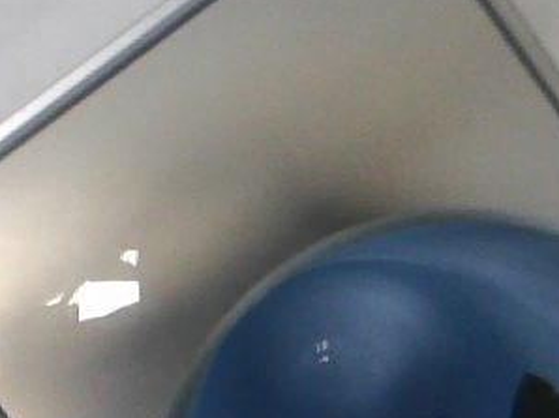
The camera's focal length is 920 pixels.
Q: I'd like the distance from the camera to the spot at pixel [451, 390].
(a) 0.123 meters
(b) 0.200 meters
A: (b) 0.200 meters
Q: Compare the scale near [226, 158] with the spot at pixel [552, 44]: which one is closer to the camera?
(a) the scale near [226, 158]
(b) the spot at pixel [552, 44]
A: (a) the scale near [226, 158]
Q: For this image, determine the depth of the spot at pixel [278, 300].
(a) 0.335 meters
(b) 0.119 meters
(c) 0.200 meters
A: (c) 0.200 meters
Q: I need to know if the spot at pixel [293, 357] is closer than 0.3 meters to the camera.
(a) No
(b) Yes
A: (b) Yes
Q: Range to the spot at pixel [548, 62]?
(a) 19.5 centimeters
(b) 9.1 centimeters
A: (a) 19.5 centimeters
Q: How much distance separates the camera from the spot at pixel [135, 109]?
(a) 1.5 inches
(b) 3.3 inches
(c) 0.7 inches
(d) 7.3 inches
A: (d) 7.3 inches
